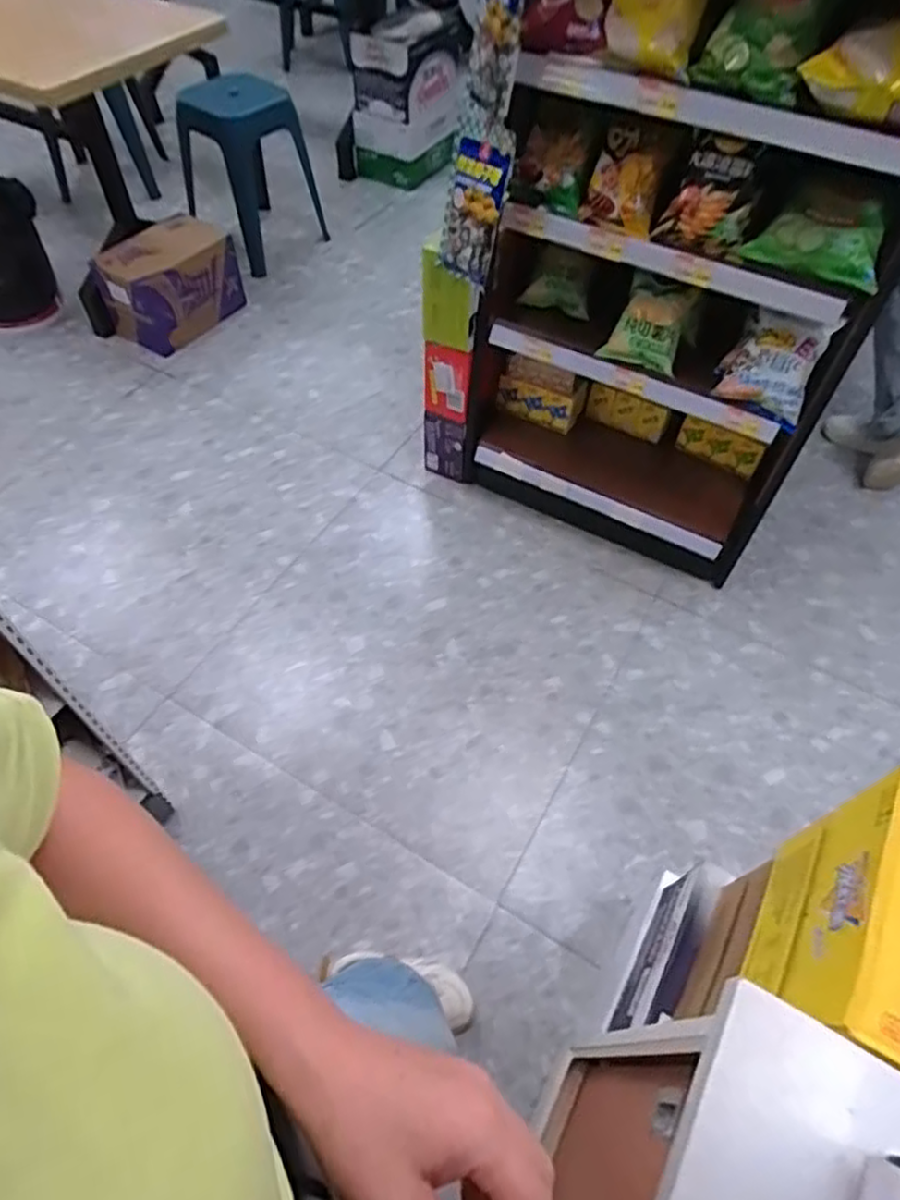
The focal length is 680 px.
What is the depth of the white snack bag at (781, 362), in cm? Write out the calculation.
Edge pixels: (791, 317), (752, 411)
True size ≈ 19.3 cm
Apparent size = √((791 - 752)² + (411 - 317)²) = 102 px
Depth = focal length · true size / apparent size = 680 · 19.3 / 102 = 128.7 cm
